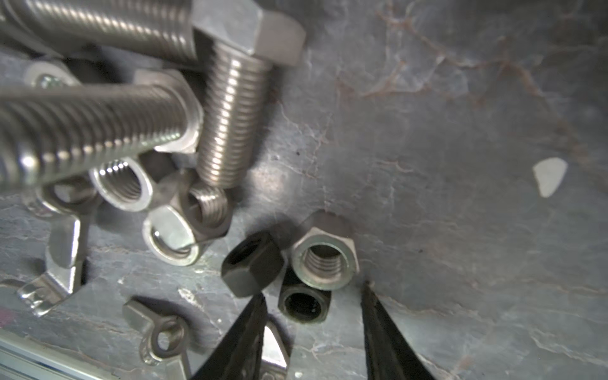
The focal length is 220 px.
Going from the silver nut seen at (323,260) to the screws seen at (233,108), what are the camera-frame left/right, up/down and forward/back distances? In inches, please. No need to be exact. 1 inch to the left, 2 inches up, 1 inch back
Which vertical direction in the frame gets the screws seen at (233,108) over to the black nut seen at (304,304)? Down
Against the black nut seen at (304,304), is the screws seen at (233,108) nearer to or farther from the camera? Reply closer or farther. Closer
